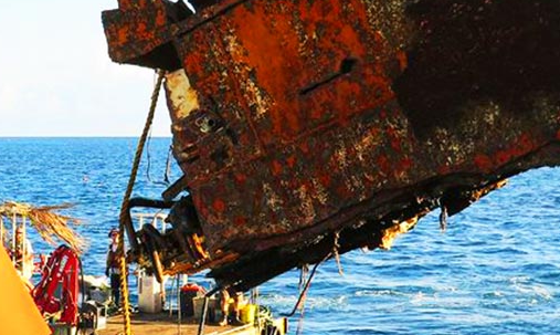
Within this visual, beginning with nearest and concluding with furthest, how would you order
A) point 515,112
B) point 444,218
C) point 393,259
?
point 515,112 → point 444,218 → point 393,259

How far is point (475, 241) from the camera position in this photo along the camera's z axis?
5994 cm

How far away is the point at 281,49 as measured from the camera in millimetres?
3910

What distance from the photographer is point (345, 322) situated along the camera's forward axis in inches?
1334

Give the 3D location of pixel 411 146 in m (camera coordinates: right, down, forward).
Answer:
(0.54, -0.09, 3.91)

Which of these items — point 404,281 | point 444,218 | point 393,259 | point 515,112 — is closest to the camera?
point 515,112

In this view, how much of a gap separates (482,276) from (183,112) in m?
42.4

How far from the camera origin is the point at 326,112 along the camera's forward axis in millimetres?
3931

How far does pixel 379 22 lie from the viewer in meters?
3.85

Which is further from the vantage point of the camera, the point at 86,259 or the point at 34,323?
the point at 86,259

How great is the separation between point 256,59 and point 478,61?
2.98ft

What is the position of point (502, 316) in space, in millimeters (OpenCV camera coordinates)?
(8095, 5478, 34480)

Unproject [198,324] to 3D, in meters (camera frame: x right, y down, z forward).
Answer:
(-2.38, 4.55, 26.58)

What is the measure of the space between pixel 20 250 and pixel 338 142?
19397mm

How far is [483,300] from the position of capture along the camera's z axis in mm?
38288

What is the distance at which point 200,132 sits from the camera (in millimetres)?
4054

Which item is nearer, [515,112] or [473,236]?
[515,112]

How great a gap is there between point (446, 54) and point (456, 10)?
180mm

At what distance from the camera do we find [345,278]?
45.1 m

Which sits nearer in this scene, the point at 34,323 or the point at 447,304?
the point at 34,323

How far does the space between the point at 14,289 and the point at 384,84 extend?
216 centimetres

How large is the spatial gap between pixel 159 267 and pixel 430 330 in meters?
28.6

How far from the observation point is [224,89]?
3.98 metres
